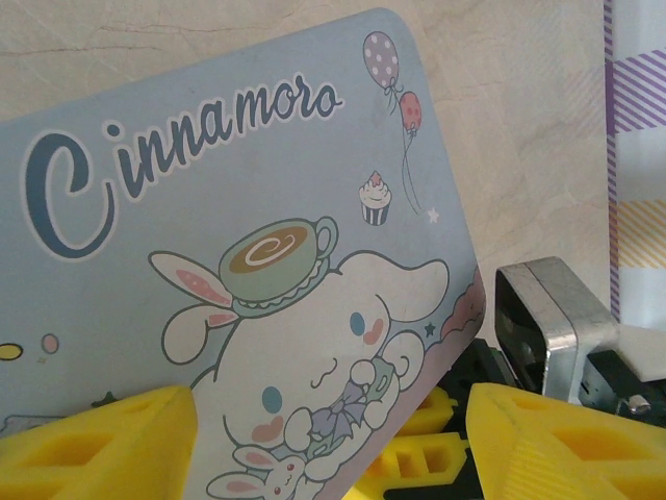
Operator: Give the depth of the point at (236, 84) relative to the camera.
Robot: 93mm
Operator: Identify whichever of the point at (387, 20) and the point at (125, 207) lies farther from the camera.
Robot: the point at (387, 20)
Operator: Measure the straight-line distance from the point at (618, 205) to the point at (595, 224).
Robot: 127mm
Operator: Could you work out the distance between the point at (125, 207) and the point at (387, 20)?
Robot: 97mm
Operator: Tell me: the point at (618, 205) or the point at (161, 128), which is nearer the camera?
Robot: the point at (161, 128)
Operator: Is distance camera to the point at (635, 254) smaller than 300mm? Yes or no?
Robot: no
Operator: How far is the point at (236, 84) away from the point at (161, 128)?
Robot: 20mm
